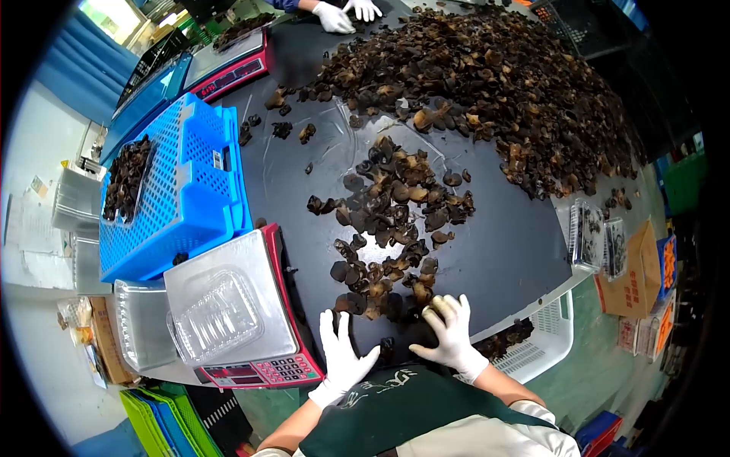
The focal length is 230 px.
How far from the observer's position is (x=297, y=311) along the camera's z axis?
0.44m

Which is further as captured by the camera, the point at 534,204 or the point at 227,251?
the point at 534,204

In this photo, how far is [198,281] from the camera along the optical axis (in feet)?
1.20

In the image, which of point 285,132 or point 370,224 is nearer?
point 370,224

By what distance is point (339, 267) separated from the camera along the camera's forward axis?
44.4cm

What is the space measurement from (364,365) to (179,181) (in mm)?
484

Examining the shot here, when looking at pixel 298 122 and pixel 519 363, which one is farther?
pixel 519 363

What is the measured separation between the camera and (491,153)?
445 mm

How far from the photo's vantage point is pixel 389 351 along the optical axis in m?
0.40

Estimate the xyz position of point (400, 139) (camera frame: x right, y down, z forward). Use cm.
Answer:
(9.6, -20.0, 47.5)

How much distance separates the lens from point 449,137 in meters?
0.46

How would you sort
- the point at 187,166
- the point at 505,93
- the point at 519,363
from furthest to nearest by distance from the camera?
the point at 519,363 → the point at 505,93 → the point at 187,166

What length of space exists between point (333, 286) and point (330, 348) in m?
0.12

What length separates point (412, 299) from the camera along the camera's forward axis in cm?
41.6

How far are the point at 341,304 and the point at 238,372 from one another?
0.885 ft

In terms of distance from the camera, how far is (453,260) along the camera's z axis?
42.6cm

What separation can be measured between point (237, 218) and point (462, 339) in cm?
51.9

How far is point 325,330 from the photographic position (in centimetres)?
39.5

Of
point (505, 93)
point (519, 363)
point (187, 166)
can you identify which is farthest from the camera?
point (519, 363)

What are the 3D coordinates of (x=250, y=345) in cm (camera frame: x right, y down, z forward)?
(-18.2, 19.5, 34.0)

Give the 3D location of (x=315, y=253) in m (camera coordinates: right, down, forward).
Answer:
(-0.082, 0.042, 0.458)

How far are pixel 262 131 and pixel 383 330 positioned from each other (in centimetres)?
54.7

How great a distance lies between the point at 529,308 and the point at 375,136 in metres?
0.51
